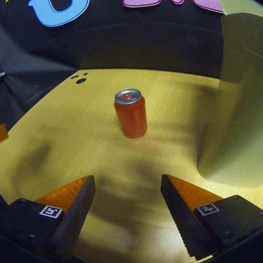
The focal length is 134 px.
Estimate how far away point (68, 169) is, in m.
0.28
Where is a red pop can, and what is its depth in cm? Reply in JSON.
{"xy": [131, 113], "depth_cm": 25.9}
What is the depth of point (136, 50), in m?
0.45
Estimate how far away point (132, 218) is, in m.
0.18
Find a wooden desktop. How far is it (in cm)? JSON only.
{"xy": [59, 135], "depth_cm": 37.3}
